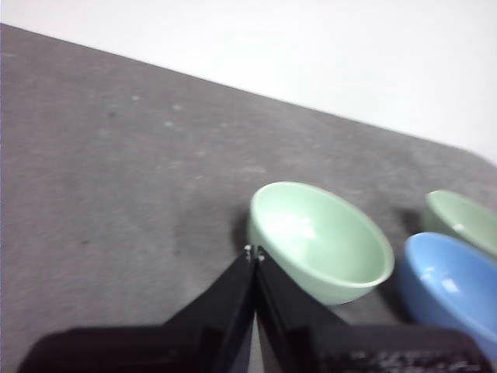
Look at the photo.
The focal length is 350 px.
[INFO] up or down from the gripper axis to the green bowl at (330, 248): Down.
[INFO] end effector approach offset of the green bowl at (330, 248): 21.1cm.
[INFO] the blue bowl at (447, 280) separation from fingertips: 35.2cm.
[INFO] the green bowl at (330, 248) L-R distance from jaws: 8.0cm to the right.
